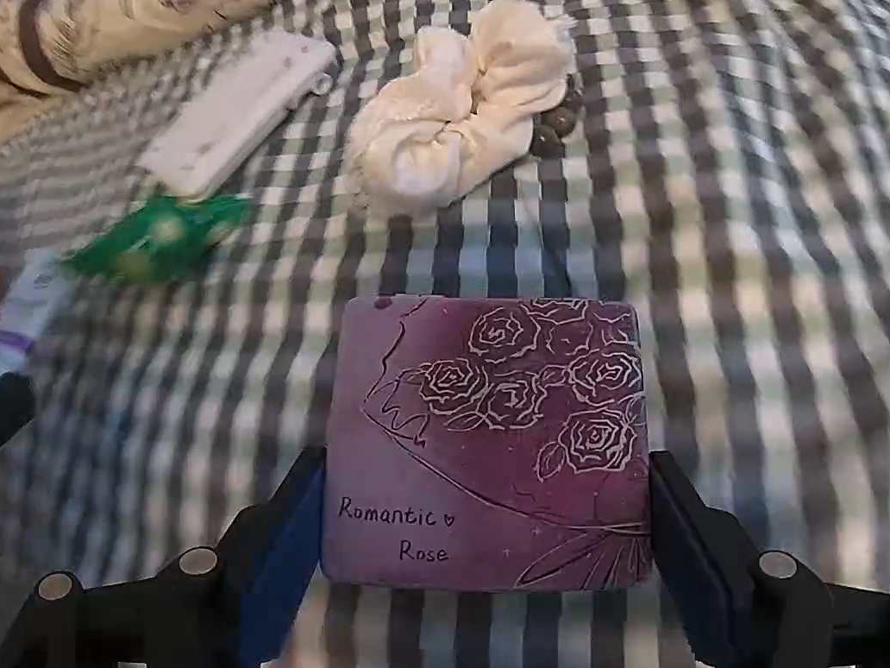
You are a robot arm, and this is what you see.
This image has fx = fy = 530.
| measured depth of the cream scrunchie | 6.4 in |
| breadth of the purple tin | 2.7 in |
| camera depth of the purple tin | 4.2 in |
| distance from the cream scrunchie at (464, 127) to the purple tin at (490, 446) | 4.1 in |
